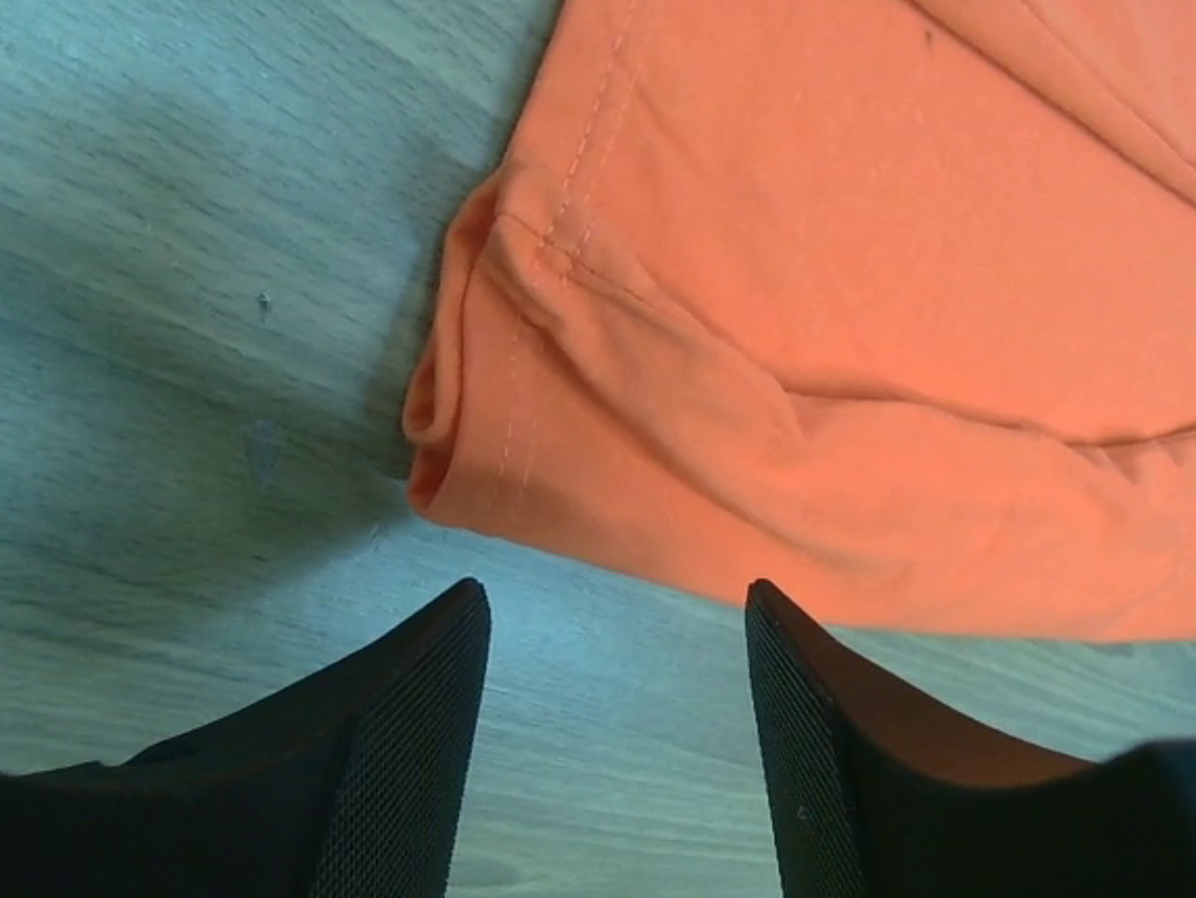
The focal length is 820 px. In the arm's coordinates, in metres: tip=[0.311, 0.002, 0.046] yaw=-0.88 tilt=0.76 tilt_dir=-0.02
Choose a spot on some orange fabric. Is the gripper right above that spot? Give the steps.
Orange fabric: at (871, 310)
Going straight down, the gripper lands at: (550, 539)
Gap right in the image ≈ 0.096 m
Gap up in the image ≈ 0.040 m
Image right, in the arm's axes = (cos(yaw), sin(yaw)) = (cos(-0.88), sin(-0.88)) = (0.637, -0.771)
Image up, in the arm's axes = (-sin(yaw), cos(yaw)) = (0.771, 0.637)
Move = gap right · image right + gap up · image up = 0.096 · (0.637, -0.771) + 0.040 · (0.771, 0.637) = (0.092, -0.049) m
Goal = tip + move = (0.311, 0.002) + (0.092, -0.049) = (0.403, -0.047) m
Distance to move = √(0.092² + (-0.049)²) = 0.104 m
Lined up (within 0.02 m)? 0.104 ≥ 0.02, so no
